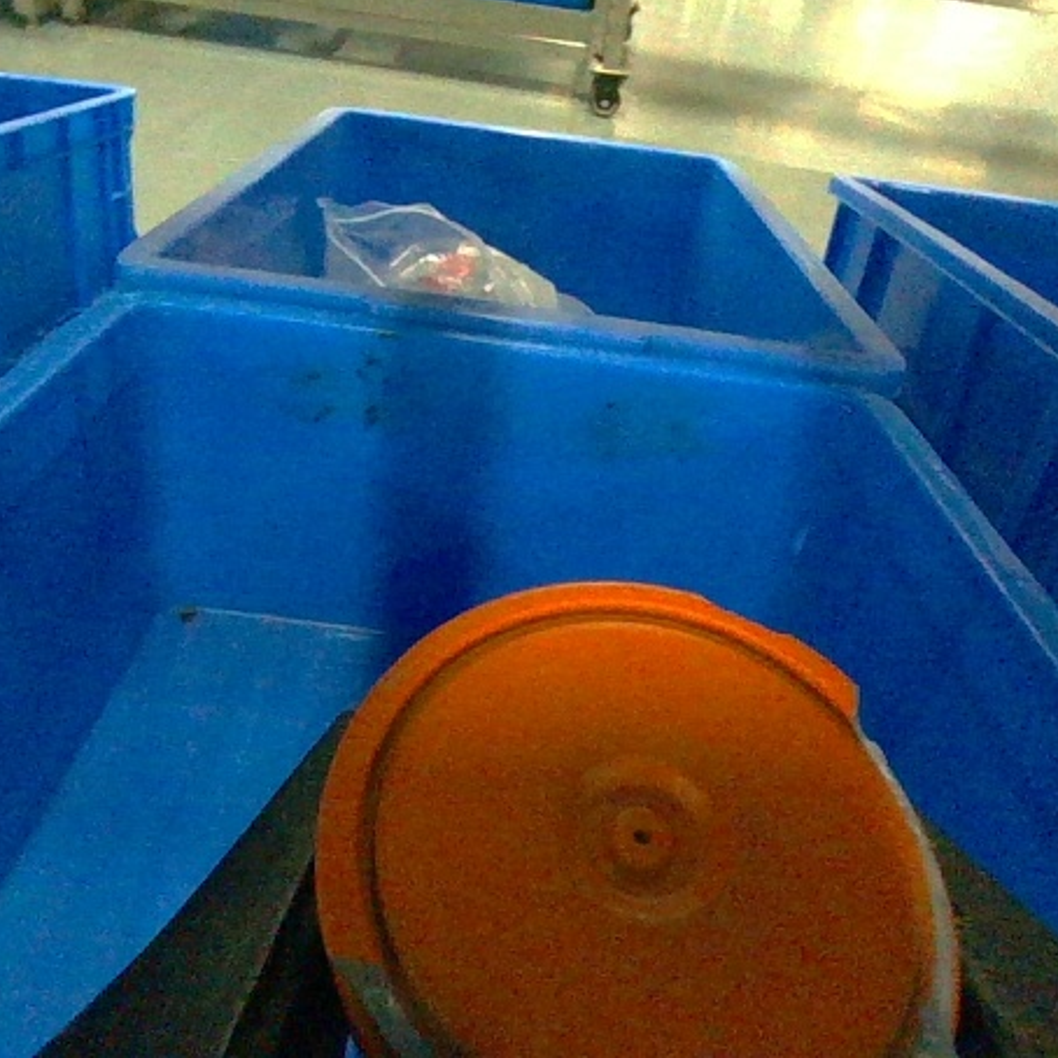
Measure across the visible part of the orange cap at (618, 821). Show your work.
Actual size ≈ 4.2 cm
Edge pixels: (320, 821), (907, 821)
Size in pixels = 907 - 320 = 587 px
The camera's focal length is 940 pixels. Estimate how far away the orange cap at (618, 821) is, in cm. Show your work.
Distance = focal length · actual size / size in pixels = 940 · 4.2 / 587 = 6.7 cm
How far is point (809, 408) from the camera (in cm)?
40.8
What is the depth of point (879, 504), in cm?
36.2
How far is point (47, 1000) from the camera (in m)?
0.305
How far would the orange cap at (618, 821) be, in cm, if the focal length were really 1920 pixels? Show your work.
Distance = focal length · actual size / size in pixels = 1920 · 4.2 / 587 = 13.7 cm
